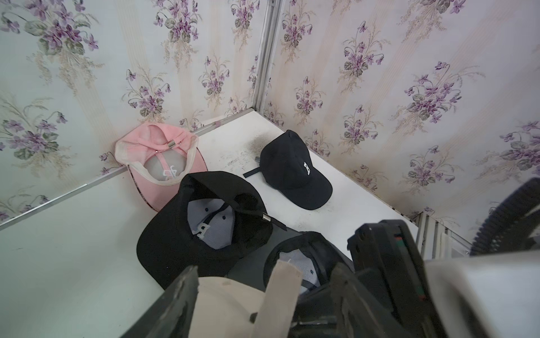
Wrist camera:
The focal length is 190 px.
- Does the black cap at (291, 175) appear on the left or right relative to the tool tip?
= right
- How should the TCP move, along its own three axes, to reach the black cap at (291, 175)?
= Right by 7.0 cm, down by 17.3 cm, forward by 40.4 cm.
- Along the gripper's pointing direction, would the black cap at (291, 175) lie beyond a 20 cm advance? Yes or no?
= Yes.
